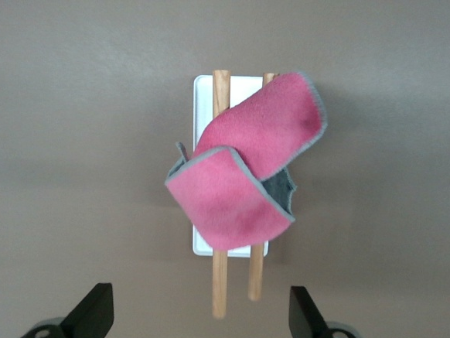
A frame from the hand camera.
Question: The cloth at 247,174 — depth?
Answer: Roughly 246 millimeters.

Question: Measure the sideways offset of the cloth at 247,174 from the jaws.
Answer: 31 millimeters right, more or less.

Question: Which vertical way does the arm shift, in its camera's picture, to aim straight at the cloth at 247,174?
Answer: Needs to go up.

